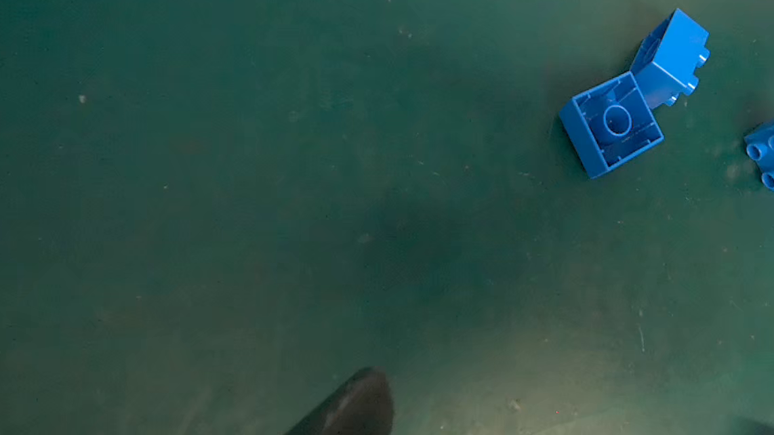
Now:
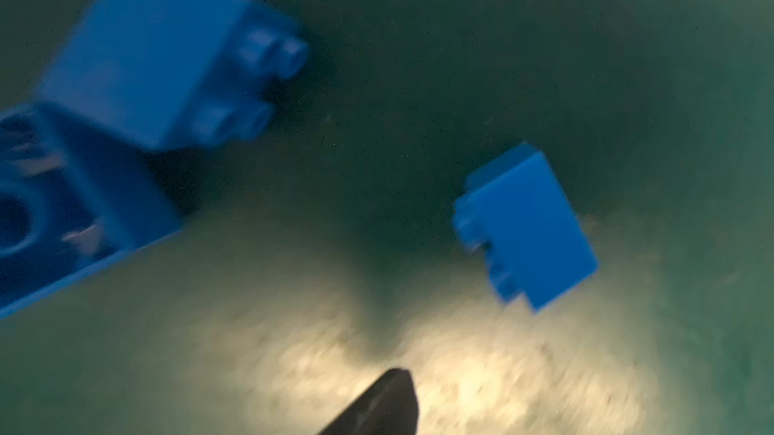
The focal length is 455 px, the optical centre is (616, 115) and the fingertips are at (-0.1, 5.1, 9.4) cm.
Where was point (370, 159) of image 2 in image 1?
[706, 124]
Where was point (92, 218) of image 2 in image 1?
[650, 121]
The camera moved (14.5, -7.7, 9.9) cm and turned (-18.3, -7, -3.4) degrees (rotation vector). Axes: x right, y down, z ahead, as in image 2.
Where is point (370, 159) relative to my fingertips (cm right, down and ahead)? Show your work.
Match in image 1: (706, 124)
Lens distortion: small
Corrected for the turn = (706, 124) rotated by (18.3, 7, 3.4) degrees = (775, -20)
Shift in x = 775 - 370 = 405 px
Pixels from centre = 775 - 616 = 159 px
Depth = (focal length · move right - pixels from centre · move ahead) / shift = (455 · 14.5 - 159 · 9.9) / 405 = (6597.5 - 1574.1) / 405 = 5023.4 / 405 = 12.4 cm
Right of the camera = (x - centre x) · depth / focal length = (370 - 616) · 12.4 / 455 = -6.7 cm
Down from the camera = (y - centre y) · depth / focal length = (159 - 115) · 12.4 / 455 = 1.2 cm
From the fingertips = (right, down, depth) - fingertips = (-6.7, 1.2, 12.4) - (-0.1, 5.1, 9.4) = (-6.6, -3.9, 3.0) cm
Between the fingers? no
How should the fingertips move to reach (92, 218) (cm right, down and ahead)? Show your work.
Match in image 1: (650, 121)
Lens distortion: small
Corrected for the turn = (650, 121) rotated by (18.3, 7, 3.4) degrees = (714, -26)
Shift in x = 714 - 92 = 622 px
Pixels from centre = 714 - 616 = 98 px
Depth = (focal length · move right - pixels from centre · move ahead) / shift = (455 · 14.5 - 98 · 9.9) / 622 = (6597.5 - 970.2) / 622 = 5627.3 / 622 = 9.0 cm
Right of the camera ≈ -10.4 cm
Down from the camera ≈ 1.9 cm
From the fingertips = (right, down, depth) - fingertips = (-10.4, 1.9, 9.0) - (-0.1, 5.1, 9.4) = (-10.3, -3.2, -0.4) cm
Between the fingers? no
